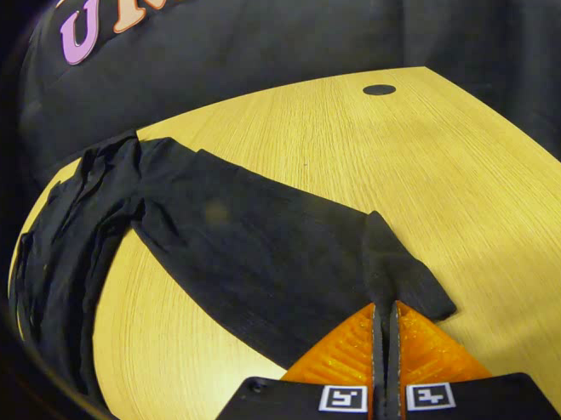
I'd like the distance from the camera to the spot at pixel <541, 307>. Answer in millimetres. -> 103 mm.
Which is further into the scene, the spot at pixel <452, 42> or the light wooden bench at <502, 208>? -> The spot at pixel <452, 42>.
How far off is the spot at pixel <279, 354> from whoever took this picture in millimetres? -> 145 mm.
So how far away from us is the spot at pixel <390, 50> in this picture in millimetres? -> 493 mm.
